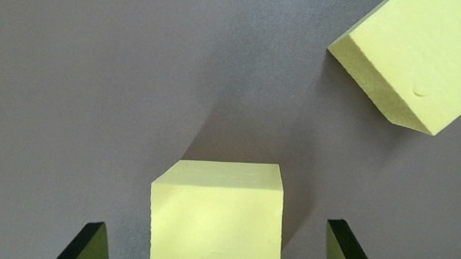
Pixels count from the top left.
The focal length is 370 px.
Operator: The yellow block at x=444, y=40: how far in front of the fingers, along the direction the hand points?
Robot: 0.010 m
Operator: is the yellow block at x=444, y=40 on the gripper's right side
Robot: yes
